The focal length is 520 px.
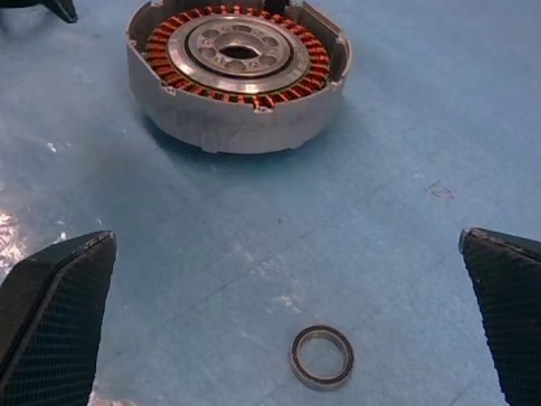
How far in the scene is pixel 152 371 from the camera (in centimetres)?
16.1

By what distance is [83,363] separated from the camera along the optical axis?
83 millimetres

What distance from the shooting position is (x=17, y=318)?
0.216ft

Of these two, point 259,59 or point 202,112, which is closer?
point 202,112

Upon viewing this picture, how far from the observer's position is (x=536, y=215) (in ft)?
0.741

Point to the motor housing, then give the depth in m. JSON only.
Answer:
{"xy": [239, 73], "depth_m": 0.212}

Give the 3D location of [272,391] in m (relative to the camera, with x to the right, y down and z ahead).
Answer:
(0.000, 0.058, 0.163)

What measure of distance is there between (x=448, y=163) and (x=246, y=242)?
10.3 cm

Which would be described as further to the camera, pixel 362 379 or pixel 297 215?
pixel 297 215

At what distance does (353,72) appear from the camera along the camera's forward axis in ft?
0.895

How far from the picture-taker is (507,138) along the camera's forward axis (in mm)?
255

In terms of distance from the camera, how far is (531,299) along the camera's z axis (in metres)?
0.083

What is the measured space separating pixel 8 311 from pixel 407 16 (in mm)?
305

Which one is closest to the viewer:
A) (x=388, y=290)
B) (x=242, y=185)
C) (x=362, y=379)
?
(x=362, y=379)

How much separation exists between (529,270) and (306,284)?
0.110 meters

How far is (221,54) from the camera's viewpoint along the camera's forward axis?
22.5 cm

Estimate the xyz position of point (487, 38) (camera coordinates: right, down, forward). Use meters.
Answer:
(0.128, -0.098, 0.314)

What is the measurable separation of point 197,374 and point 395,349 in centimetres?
6.6
